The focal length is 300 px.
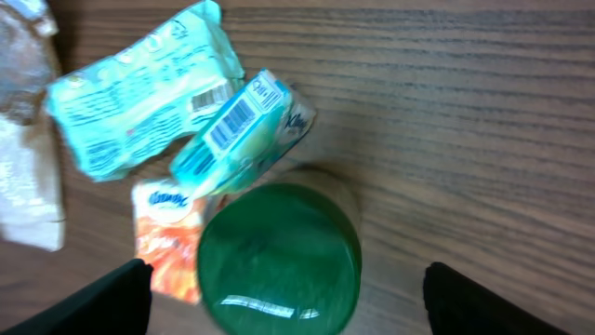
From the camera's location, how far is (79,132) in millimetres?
187

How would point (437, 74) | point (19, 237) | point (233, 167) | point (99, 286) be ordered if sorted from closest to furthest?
1. point (99, 286)
2. point (233, 167)
3. point (437, 74)
4. point (19, 237)

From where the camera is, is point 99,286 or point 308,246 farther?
point 308,246

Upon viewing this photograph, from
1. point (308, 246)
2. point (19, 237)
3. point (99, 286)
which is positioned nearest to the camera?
point (99, 286)

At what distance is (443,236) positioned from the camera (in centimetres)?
18.2

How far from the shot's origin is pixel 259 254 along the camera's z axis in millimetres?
114

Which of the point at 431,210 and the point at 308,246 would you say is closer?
the point at 308,246

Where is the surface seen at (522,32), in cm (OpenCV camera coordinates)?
(12.5, -7.3, 16.4)

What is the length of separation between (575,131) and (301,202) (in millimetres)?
162

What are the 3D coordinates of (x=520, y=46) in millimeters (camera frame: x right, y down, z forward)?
(124, -66, 164)

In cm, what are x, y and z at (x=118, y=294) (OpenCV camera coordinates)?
(-4.6, 3.3, 7.7)

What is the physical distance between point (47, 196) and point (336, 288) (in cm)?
23.1

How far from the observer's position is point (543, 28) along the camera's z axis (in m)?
0.162

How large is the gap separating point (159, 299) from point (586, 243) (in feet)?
0.911

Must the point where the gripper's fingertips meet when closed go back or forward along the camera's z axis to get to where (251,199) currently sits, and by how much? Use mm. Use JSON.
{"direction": "forward", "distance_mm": 20}

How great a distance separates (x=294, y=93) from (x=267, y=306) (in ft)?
0.309

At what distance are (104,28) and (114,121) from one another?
3.06 inches

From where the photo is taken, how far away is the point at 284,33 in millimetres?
190

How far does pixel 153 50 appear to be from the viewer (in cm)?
18.2

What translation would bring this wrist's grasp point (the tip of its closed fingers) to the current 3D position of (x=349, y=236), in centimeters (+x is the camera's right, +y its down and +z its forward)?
(2.0, -0.9, 1.5)

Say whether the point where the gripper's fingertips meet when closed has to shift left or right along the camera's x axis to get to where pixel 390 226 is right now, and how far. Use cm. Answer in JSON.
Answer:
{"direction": "right", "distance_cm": 6.0}

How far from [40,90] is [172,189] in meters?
0.125

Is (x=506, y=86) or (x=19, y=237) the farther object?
(x=19, y=237)

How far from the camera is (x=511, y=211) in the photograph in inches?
6.81

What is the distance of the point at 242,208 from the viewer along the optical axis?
0.115 m

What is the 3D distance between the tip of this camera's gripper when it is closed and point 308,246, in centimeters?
1.7

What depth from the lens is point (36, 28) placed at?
0.638 feet
